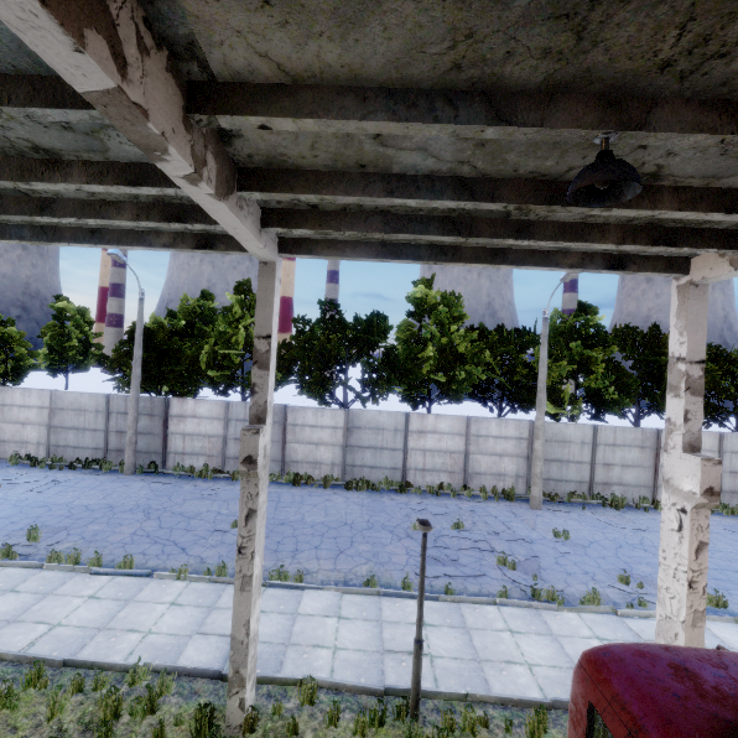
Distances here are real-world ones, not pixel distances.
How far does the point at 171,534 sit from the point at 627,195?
14785 mm

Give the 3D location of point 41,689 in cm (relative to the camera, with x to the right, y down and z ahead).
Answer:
(-571, 556, 689)

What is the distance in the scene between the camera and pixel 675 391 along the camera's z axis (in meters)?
6.71

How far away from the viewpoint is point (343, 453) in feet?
64.7

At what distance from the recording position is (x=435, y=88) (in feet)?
10.5

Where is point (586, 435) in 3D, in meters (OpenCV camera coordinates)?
(10.53, 3.20, 19.69)

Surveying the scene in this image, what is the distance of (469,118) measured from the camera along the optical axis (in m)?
3.21

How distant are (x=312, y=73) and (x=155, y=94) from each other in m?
1.20

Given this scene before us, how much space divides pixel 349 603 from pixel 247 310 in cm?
1729

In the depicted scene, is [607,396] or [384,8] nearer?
[384,8]

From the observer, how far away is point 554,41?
274cm

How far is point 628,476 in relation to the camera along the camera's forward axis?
1979 centimetres

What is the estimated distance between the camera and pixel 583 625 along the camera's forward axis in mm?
9904

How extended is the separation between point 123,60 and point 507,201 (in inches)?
147

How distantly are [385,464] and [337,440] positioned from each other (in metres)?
2.70

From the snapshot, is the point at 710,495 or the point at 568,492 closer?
the point at 710,495

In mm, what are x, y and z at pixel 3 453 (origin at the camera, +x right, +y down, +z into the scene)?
(-18812, 4341, 19928)

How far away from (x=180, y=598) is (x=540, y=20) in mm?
12111

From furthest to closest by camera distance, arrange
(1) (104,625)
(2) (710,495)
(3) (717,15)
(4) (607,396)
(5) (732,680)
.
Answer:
(4) (607,396) → (1) (104,625) → (2) (710,495) → (5) (732,680) → (3) (717,15)

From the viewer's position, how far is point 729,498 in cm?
1984

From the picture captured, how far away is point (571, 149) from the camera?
3.90 m

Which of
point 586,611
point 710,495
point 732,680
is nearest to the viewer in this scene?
point 732,680

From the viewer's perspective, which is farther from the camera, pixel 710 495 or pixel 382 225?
pixel 710 495
